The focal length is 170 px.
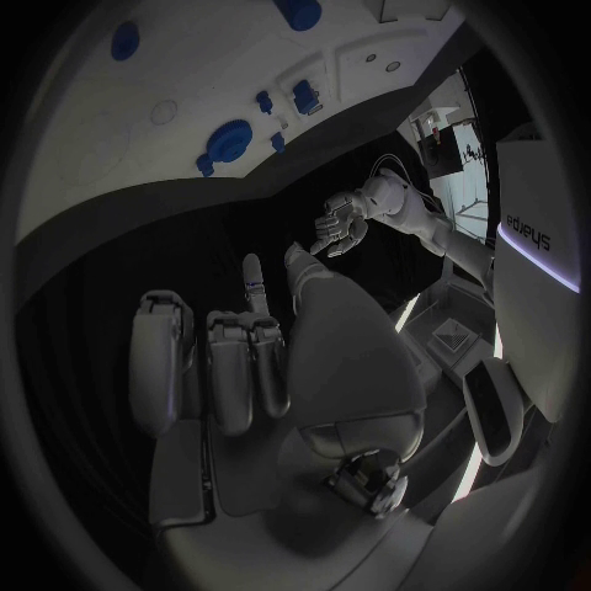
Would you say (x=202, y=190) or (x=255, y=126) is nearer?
(x=255, y=126)

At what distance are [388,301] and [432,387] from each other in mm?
1652

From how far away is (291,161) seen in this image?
1.367 feet

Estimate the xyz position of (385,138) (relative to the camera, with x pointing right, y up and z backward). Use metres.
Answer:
(0.739, 0.985, -0.952)

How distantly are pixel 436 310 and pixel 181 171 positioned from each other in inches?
151.01

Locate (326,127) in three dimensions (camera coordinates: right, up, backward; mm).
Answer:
(75, 289, -282)

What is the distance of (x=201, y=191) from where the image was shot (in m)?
0.262

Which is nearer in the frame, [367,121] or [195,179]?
[195,179]

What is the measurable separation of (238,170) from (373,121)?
0.371 m

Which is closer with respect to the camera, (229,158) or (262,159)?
(229,158)

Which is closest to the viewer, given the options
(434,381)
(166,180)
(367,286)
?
(166,180)

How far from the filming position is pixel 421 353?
6.365ft

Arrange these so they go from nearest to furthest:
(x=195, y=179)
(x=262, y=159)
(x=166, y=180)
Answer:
(x=166, y=180) → (x=195, y=179) → (x=262, y=159)

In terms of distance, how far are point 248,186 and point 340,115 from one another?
28.0 cm

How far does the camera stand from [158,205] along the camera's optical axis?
0.190 meters

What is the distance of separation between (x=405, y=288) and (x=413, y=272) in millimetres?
139

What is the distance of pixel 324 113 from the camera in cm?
20.9

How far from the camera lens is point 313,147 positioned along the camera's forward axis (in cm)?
37.6

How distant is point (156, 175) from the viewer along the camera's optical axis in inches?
5.30

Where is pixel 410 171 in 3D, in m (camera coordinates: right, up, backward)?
(1.026, 0.853, -1.059)

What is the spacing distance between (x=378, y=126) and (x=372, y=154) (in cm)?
78.0

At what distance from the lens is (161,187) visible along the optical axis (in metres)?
0.163

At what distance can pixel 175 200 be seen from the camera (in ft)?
0.721
